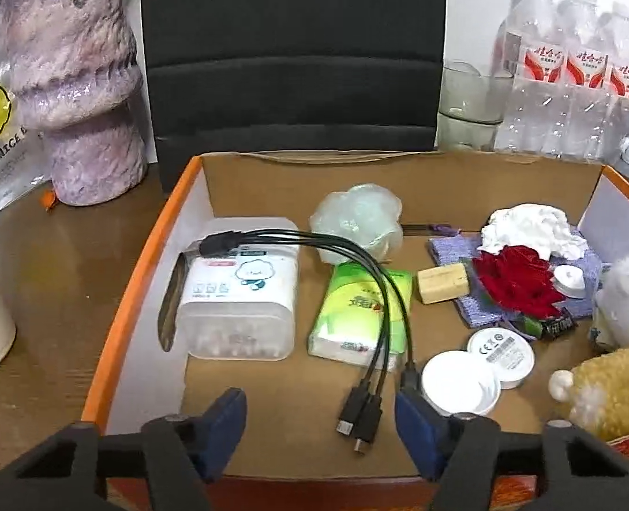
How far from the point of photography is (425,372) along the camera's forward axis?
0.21 metres

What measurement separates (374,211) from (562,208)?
178 mm

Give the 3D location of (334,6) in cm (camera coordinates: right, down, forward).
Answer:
(1.5, -20.0, 30.4)

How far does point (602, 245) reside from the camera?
286 mm

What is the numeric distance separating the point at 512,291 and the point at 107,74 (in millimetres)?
362

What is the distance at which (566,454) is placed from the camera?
0.07m

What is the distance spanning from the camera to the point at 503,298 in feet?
0.76

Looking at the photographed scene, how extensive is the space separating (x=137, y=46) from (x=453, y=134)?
1.092 ft

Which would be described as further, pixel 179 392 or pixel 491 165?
pixel 491 165

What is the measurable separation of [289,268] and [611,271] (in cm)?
19.0

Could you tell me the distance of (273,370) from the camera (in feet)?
0.75

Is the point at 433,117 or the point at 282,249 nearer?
the point at 282,249

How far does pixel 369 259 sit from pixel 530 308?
99 millimetres

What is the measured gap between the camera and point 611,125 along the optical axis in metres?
0.44

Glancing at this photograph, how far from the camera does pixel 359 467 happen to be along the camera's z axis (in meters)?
0.18

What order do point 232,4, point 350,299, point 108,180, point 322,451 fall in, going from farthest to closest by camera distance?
point 108,180 > point 232,4 > point 350,299 > point 322,451

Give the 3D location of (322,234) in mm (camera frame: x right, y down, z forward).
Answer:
(5, -12, 247)

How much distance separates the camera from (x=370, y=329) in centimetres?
22.7

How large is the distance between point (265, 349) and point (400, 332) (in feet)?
0.24

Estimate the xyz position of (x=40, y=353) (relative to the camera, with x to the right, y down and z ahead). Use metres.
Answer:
(-0.183, 0.061, 0.241)

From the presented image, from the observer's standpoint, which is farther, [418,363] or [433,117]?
[433,117]

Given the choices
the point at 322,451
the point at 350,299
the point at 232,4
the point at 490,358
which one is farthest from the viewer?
the point at 232,4

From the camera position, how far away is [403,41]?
1.041ft
